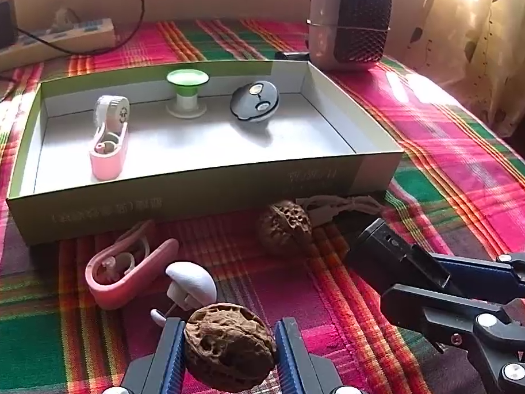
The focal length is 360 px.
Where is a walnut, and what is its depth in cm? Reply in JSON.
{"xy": [230, 351], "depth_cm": 10.2}
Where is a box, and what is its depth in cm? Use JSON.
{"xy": [320, 144], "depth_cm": 26.4}
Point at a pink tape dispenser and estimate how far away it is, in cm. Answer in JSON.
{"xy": [122, 271], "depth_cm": 16.1}
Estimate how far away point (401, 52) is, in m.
0.67
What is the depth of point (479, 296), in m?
0.13
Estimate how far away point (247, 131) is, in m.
0.26
